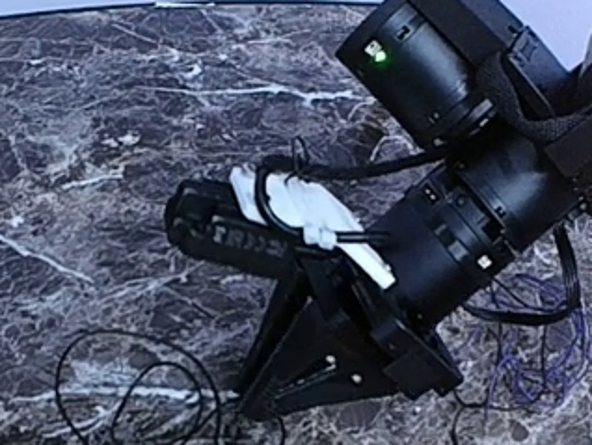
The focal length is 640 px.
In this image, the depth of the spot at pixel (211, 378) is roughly 33.8 cm.
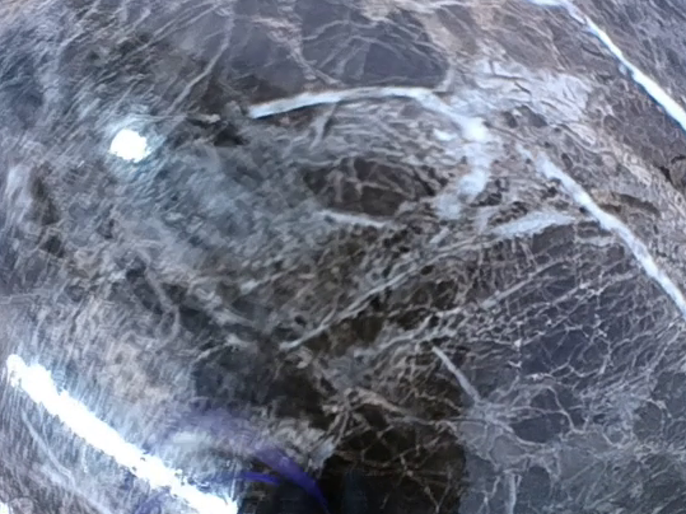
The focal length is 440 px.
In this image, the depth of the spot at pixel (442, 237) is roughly 9.5 cm.
